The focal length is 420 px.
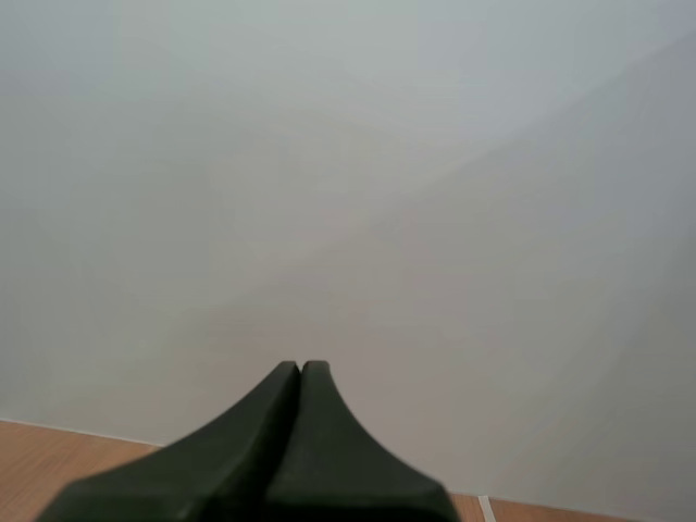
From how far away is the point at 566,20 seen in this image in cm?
40.1

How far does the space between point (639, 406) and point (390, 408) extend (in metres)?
0.28

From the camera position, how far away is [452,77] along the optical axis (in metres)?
0.42

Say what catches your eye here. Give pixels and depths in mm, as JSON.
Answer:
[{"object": "plain white backdrop board", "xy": [348, 162], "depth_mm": 440}]

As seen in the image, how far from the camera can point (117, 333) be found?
49.3 cm

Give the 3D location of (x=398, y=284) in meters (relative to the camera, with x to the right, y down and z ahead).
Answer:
(0.050, 0.021, 0.461)

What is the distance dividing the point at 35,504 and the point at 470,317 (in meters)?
0.47

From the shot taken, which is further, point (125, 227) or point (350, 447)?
point (125, 227)

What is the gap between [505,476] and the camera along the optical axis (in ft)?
1.61

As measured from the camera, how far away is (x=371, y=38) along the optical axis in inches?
16.33

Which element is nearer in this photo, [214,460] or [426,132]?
[214,460]

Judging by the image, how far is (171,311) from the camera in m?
0.48

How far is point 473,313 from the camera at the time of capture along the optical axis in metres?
0.46

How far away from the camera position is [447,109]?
42.4 cm

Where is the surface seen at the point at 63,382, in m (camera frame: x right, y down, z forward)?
(-0.353, 0.143, 0.509)

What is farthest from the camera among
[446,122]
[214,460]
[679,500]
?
[679,500]

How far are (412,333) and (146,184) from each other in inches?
13.21

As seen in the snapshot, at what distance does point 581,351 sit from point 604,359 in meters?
0.03
